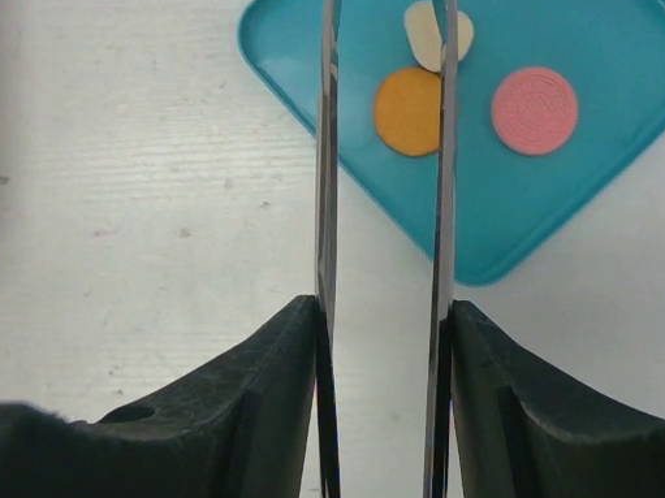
With respect to the gripper's fingertips, which is farther: the pink cookie seen at (535,105) or the teal plate seen at (604,27)?
=> The teal plate
Is the orange cookie seen at (409,92) offset to the right relative to the end effector?
=> Yes
